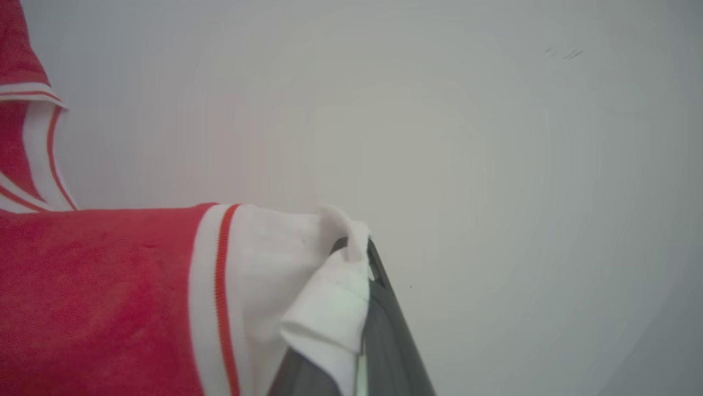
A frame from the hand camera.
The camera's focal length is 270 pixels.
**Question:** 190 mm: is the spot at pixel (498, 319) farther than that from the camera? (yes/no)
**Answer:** yes

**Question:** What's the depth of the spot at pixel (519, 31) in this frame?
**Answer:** About 28.2 cm from the camera.

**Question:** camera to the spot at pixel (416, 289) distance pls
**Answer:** Looks like 24.8 cm.

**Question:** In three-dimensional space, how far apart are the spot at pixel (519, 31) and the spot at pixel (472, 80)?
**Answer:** Around 7.2 cm, point to point.

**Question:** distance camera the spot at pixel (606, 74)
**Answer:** Somewhere near 28.5 cm.

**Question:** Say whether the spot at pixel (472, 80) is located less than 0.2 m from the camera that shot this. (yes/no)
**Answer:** no

